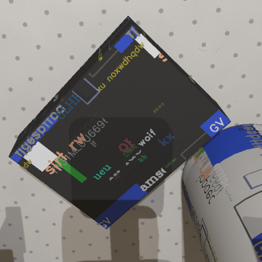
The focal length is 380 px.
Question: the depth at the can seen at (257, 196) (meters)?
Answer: 0.150 m

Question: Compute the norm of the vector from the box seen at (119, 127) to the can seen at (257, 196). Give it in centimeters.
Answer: 6.5 cm

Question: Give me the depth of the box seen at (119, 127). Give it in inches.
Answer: 6.8 in

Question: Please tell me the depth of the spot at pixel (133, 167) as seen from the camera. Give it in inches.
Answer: 7.2 in

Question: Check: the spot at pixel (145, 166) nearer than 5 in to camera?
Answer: No

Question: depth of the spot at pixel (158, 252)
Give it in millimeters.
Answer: 241 mm

